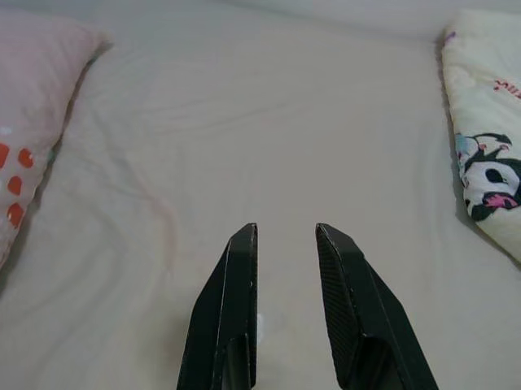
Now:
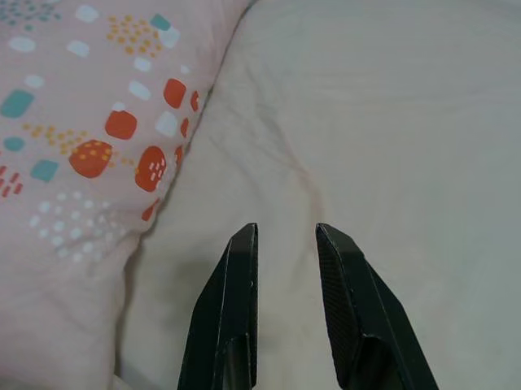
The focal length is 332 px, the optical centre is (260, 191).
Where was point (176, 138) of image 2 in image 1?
[4, 197]
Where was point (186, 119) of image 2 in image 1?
[16, 176]
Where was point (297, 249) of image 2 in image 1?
[155, 272]
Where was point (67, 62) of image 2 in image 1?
out of view
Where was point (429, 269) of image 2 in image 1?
[279, 258]
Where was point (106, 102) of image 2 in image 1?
out of view
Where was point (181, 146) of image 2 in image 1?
[16, 204]
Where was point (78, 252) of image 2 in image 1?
out of view
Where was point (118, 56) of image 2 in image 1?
out of view
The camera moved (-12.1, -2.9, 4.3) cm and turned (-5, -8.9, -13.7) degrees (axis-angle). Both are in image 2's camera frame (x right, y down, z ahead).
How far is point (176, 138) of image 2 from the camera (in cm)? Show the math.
In image 1: (4, 197)
Lens distortion: small
Corrected for the turn = (4, 197) rotated by (5, 8.9, 13.7) degrees = (84, 119)
Disparity in x = 84 - 176 = -92 px
Pixels from centre = 84 - 260 = -176 px
Depth = (focal length * move right - pixels from centre * move ahead) / disparity = (332 * (-12.1) - (-176) * 4.3) / (-92) = (-4017.2 - (-756.8)) / (-92) = -3260.4 / (-92) = 35.4 cm
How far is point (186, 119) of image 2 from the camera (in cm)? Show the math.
In image 1: (16, 176)
Lens distortion: small
Corrected for the turn = (16, 176) rotated by (5, 8.9, 13.7) degrees = (97, 102)
Disparity in x = 97 - 186 = -89 px
Pixels from centre = 97 - 260 = -163 px
Depth = (focal length * move right - pixels from centre * move ahead) / disparity = (332 * (-12.1) - (-163) * 4.3) / (-89) = (-4017.2 - (-700.9)) / (-89) = -3316.3 / (-89) = 37.3 cm
